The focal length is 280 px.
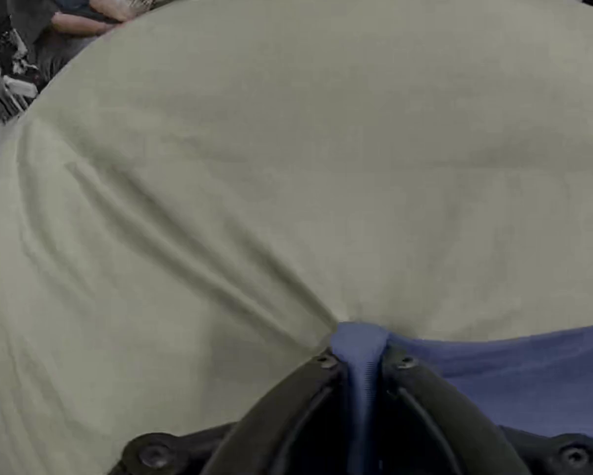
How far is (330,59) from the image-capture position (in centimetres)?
18.6

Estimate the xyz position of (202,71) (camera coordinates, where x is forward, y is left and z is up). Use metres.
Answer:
(0.220, 0.093, 0.146)

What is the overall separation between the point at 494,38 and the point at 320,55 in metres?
0.179

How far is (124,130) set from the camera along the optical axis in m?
0.202

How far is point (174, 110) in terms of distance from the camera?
194 millimetres

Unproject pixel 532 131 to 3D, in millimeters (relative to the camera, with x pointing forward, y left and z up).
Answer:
(116, -137, 64)

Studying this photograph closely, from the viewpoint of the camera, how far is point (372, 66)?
0.172m

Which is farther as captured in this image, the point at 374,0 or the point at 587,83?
the point at 374,0

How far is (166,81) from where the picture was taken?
229 millimetres

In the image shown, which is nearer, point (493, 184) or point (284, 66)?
point (493, 184)

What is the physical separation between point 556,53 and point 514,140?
19.8 cm

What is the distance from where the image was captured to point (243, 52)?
22.4 centimetres

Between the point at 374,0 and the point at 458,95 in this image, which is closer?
the point at 458,95

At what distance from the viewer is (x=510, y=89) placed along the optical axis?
13.6 centimetres

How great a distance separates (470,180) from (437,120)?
43 mm

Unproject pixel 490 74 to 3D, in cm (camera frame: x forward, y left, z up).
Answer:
(14.8, -13.8, 12.4)

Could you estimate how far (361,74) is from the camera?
168mm

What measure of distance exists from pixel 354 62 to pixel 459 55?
88 mm

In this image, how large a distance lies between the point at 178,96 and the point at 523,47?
0.326 metres

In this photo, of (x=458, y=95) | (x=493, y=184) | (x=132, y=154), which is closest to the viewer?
(x=493, y=184)

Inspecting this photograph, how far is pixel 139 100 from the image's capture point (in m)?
0.224

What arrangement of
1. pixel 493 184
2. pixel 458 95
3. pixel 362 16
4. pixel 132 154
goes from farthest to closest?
pixel 362 16, pixel 132 154, pixel 458 95, pixel 493 184

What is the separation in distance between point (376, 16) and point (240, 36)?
0.148 meters
